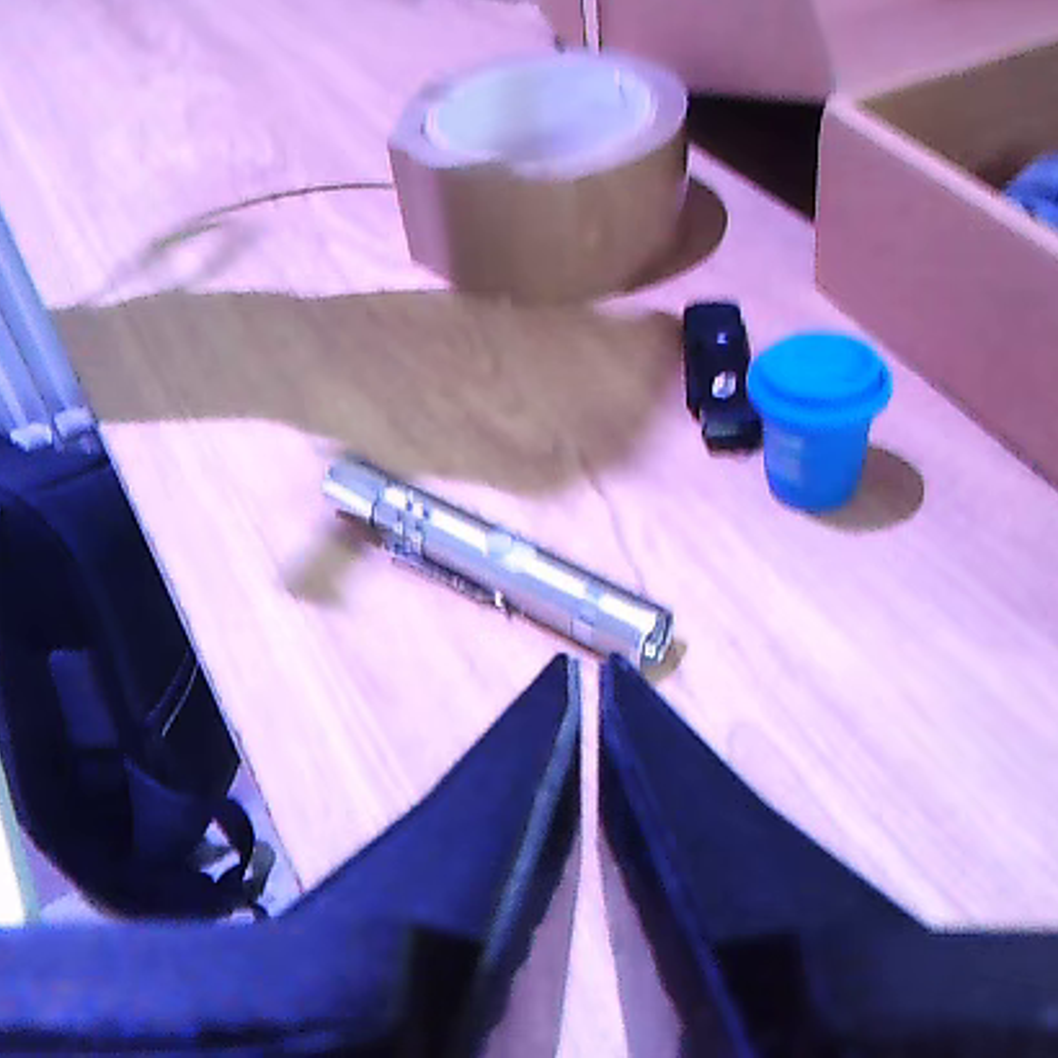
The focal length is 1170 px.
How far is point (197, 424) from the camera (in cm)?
38.0
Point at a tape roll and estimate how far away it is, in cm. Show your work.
Pixel: (538, 169)
Edges: (396, 176), (685, 176)
Apparent span = 685 − 396 = 289 px
Real span ≈ 10.3 cm
Depth = focal length × real span ÷ apparent span = 1170 × 10.3 ÷ 289 = 41.7 cm
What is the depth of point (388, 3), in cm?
66.5
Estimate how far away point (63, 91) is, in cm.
60.1
